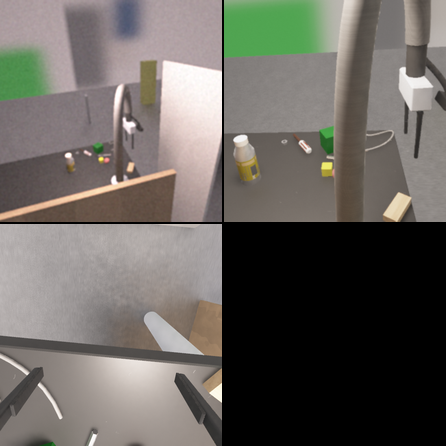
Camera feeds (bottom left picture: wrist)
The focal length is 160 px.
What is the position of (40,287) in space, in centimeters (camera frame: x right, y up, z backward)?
(-40.2, 27.2, -89.5)

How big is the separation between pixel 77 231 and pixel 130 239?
274 mm

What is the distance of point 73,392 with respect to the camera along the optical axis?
0.199m

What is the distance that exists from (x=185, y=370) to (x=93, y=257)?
2.676 feet

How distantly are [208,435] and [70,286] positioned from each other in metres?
0.872

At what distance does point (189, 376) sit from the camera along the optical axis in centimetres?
18.7

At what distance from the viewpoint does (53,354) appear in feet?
0.596

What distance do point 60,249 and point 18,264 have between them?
0.835ft

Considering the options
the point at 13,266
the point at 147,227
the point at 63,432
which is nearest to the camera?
the point at 63,432

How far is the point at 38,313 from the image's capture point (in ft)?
3.111

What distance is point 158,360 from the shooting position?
18.2cm

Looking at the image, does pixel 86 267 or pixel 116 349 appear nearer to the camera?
pixel 116 349

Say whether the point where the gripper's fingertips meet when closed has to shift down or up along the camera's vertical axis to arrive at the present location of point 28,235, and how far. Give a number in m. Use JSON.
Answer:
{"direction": "up", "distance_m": 0.544}

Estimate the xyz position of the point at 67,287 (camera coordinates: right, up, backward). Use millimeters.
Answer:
(-248, 273, -890)

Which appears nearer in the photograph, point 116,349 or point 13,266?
point 116,349

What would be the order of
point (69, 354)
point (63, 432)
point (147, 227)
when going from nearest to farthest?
point (69, 354) → point (63, 432) → point (147, 227)

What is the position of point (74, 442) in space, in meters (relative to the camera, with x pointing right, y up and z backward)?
(-0.055, -0.161, -0.232)

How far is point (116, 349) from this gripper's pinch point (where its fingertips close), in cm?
8.1

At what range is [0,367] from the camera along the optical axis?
19.0cm

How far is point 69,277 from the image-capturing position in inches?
34.30

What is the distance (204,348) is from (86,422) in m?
0.791

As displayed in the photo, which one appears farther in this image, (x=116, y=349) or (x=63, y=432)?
(x=63, y=432)

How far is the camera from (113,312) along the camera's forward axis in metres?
0.932

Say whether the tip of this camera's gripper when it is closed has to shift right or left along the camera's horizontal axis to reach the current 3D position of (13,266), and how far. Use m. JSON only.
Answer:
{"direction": "left", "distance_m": 0.537}

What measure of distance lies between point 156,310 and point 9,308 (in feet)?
2.914

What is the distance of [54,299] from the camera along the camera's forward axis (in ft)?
3.003

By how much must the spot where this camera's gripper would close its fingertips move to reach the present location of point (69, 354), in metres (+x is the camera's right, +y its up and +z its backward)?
(-0.046, 0.006, -0.064)
